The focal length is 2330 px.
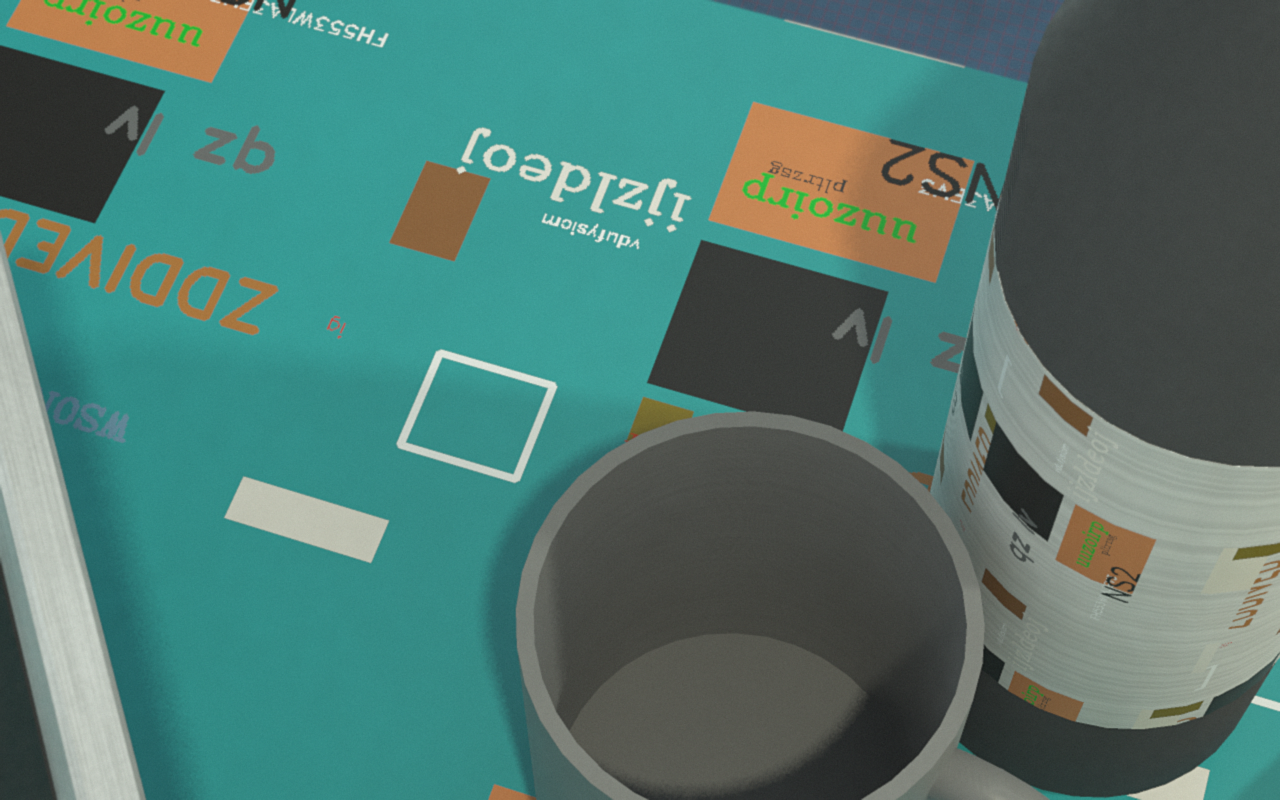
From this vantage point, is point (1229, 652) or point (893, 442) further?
point (893, 442)

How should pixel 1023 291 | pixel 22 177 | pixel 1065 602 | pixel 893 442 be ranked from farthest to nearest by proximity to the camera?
pixel 22 177
pixel 893 442
pixel 1065 602
pixel 1023 291

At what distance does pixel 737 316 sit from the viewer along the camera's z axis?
53.9 centimetres

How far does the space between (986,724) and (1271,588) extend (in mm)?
91

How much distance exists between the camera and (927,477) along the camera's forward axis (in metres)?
0.519

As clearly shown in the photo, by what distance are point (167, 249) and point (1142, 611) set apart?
0.257 metres

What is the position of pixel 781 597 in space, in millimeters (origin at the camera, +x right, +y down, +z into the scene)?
(29, 40, 476)

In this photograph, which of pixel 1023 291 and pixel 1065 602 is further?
pixel 1065 602

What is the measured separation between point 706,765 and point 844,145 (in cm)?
16.3

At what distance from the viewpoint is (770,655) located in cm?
49.4

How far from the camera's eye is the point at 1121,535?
380mm

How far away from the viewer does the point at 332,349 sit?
535mm

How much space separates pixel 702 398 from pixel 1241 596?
0.537 feet

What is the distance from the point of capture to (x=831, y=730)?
0.486 metres

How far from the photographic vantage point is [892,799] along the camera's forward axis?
38.1 centimetres

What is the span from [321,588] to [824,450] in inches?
5.50

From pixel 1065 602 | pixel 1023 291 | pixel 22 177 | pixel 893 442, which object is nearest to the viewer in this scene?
pixel 1023 291

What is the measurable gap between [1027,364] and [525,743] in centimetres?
16.9

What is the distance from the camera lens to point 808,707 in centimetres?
48.8

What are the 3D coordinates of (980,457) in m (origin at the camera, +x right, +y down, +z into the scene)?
(0.059, 0.010, 0.402)

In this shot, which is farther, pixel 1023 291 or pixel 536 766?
pixel 536 766

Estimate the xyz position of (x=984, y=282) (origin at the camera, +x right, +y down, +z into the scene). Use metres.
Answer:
(0.057, -0.019, 0.382)

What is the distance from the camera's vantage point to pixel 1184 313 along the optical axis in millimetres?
322
